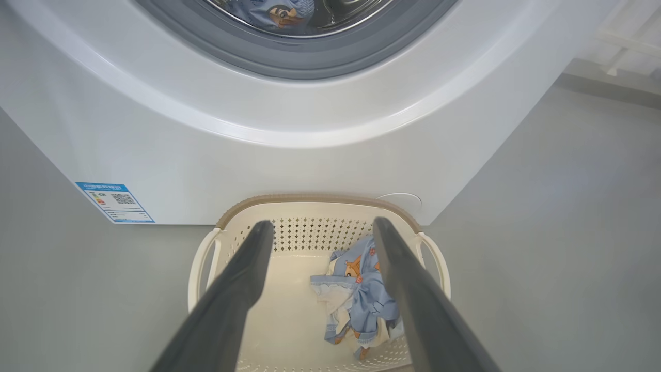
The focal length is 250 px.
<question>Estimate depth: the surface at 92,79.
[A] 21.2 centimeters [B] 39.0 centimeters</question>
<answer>A</answer>
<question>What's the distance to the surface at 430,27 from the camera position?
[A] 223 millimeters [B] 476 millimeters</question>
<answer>A</answer>
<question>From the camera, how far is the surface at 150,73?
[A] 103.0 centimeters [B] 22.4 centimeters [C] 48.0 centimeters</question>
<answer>B</answer>
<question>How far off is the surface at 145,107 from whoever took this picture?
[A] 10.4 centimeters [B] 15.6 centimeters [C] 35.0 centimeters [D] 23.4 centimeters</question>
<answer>D</answer>
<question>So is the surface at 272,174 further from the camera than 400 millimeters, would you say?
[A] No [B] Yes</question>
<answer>A</answer>
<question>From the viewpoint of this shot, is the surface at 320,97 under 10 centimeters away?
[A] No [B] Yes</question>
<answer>A</answer>
